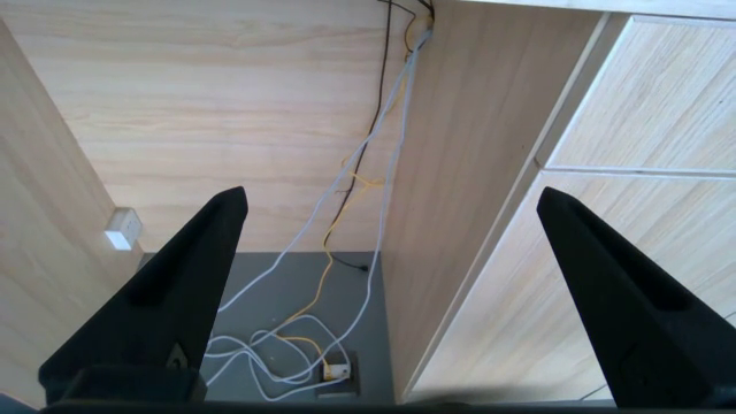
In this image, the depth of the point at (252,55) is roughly 69.3 centimeters.
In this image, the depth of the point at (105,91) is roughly 73.0 centimeters.
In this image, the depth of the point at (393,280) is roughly 94.0 centimeters.
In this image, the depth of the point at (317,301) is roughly 105.8 centimeters.
